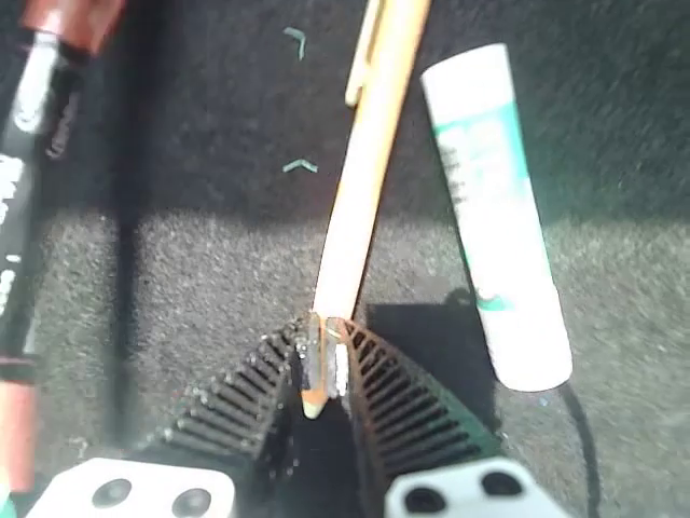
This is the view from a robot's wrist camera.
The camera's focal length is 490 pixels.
### Please report the distance between the lens and the white glue stick @ (490, 217).
134 mm

### Would you say the surface at (250, 484) or the surface at (97, 161) is farther from the camera?
The surface at (97, 161)

### Report the depth value at the orange pen @ (368, 162).
136 mm

